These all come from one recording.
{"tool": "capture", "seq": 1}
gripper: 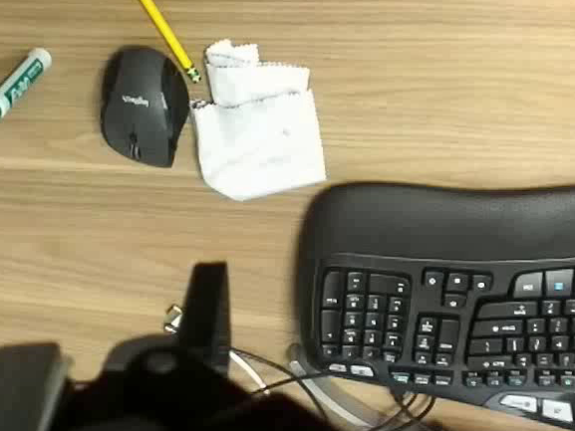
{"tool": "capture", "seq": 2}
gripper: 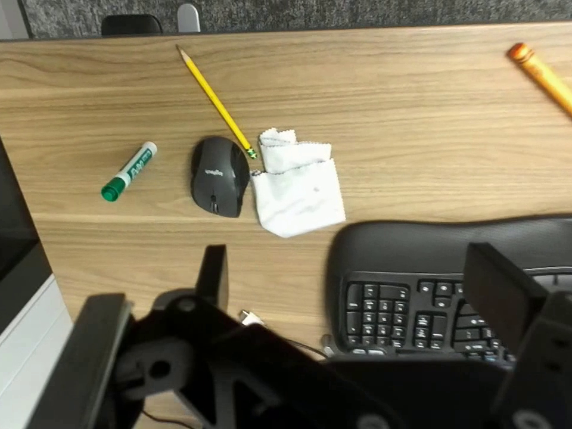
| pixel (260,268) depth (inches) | 24 |
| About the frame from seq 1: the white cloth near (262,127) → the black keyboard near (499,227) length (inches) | 8 |
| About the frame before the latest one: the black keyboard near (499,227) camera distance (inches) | 23 |
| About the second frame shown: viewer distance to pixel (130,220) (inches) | 23 |
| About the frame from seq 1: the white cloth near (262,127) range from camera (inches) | 23 |
